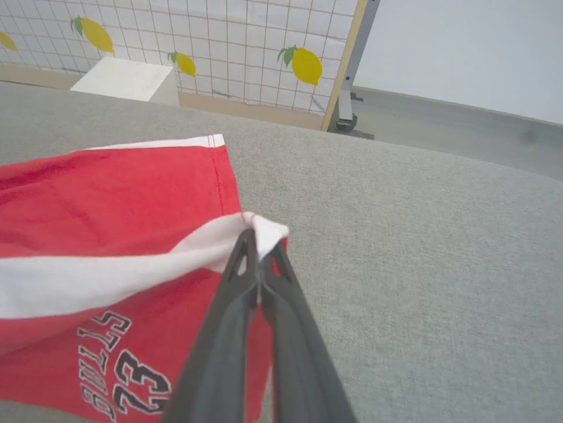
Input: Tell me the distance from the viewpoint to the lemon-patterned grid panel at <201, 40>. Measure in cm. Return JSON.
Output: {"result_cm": 73.0}
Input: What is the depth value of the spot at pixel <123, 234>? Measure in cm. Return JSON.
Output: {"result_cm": 21.2}
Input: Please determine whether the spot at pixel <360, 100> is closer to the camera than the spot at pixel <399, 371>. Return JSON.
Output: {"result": false}
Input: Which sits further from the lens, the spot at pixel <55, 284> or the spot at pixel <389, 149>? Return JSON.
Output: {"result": "spot at pixel <389, 149>"}
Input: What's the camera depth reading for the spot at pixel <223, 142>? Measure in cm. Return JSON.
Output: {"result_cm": 30.7}
